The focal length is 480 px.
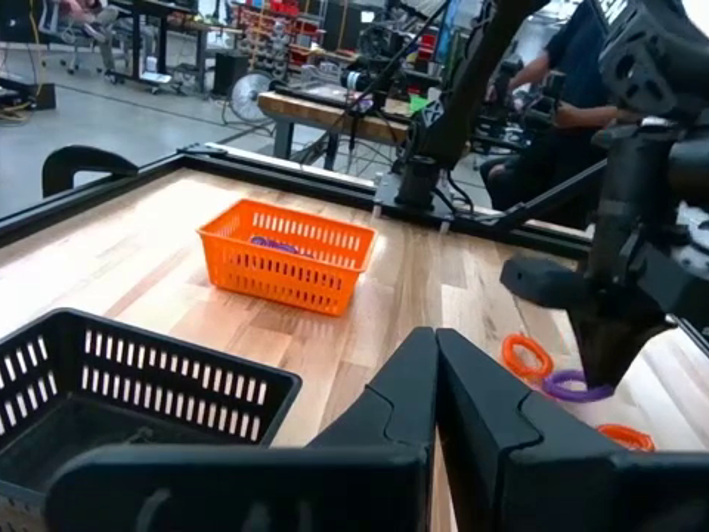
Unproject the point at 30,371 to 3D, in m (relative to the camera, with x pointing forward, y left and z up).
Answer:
(0.284, 0.181, -0.060)

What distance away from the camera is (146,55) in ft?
14.69

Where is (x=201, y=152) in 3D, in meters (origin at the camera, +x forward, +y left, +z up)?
(0.805, 0.246, 0.184)

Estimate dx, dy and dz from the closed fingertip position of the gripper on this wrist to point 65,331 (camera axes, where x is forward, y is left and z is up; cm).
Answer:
(19.2, 19.2, -1.9)

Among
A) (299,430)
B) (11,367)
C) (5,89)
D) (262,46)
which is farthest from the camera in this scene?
(5,89)

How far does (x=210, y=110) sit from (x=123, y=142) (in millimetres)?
1150

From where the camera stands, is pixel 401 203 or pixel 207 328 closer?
pixel 207 328

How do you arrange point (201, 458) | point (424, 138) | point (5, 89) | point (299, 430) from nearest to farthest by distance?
1. point (201, 458)
2. point (299, 430)
3. point (424, 138)
4. point (5, 89)

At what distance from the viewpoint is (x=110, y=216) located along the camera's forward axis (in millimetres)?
562

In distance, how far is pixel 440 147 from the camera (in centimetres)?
68.7

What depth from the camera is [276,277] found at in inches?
17.34

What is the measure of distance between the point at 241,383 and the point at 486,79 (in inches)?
19.93

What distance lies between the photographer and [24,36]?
3.92m

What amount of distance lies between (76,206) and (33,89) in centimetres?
405.8

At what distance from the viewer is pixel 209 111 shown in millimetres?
4432

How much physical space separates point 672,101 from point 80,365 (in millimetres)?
414

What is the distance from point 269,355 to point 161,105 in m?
4.52

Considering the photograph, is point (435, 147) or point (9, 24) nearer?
point (435, 147)

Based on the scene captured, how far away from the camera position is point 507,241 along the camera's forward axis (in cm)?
74.7

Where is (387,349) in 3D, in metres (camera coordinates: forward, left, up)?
(0.420, -0.030, -0.073)

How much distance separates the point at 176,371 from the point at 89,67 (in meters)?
5.60

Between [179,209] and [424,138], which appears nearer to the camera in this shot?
[179,209]

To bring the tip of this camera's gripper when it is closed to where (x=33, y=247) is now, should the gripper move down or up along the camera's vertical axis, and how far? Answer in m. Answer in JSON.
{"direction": "up", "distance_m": 0.037}

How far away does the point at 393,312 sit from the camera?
1.575ft

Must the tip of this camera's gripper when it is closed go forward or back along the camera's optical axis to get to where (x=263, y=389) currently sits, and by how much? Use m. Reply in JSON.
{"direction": "forward", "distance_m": 0.176}

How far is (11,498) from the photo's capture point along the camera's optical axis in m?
0.19

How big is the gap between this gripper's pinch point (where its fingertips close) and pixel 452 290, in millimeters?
455
